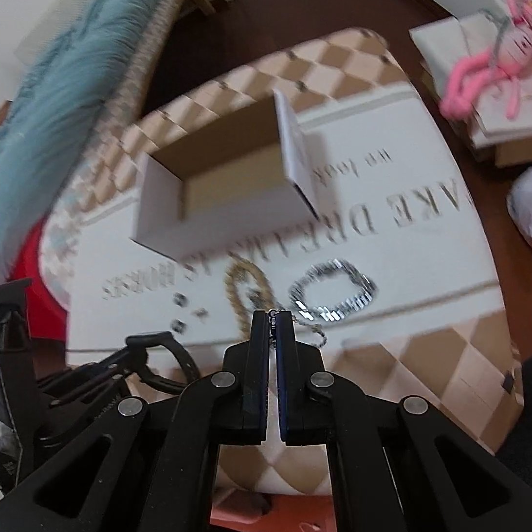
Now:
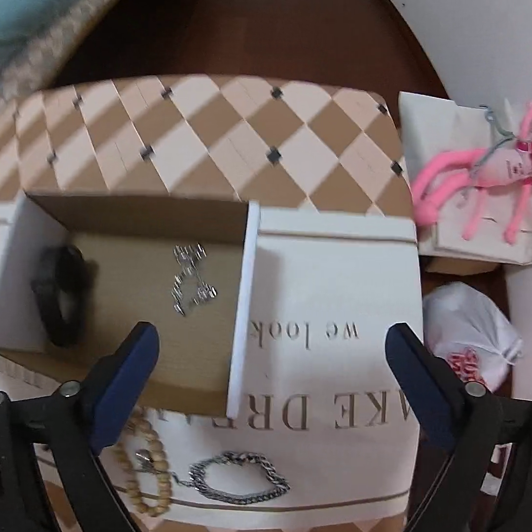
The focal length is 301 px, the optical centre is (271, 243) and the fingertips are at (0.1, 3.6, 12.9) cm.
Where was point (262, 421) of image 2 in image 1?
[338, 234]
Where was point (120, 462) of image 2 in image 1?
[235, 307]
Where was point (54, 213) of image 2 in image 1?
[169, 168]
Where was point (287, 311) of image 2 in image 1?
[334, 158]
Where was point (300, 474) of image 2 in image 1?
[383, 274]
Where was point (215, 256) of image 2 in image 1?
[272, 148]
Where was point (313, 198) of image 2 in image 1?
[332, 95]
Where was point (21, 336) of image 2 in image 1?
[156, 233]
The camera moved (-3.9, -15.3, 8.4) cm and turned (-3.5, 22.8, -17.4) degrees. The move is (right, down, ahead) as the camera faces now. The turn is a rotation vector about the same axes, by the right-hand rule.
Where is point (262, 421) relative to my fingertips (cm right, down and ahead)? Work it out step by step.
Match in image 1: (338, 234)
Lens distortion: too large to triangulate
Depth ≈ 19.3 cm
Right of the camera ≈ -0.7 cm
Down from the camera ≈ 13.1 cm
From the fingertips = (right, down, depth) − fingertips = (-0.7, 13.1, 19.3) − (0.1, 3.6, 12.9) = (-0.8, 9.5, 6.4) cm
Would the fingertips close on that exact spot? no
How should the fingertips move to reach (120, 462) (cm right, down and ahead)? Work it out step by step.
Match in image 1: (235, 307)
Lens distortion: too large to triangulate
Depth ≈ 16.7 cm
Right of the camera ≈ -11.9 cm
Down from the camera ≈ 17.3 cm
From the fingertips = (right, down, depth) − fingertips = (-11.9, 17.3, 16.7) − (0.1, 3.6, 12.9) = (-12.0, 13.7, 3.8) cm
Would the fingertips close on that exact spot? no
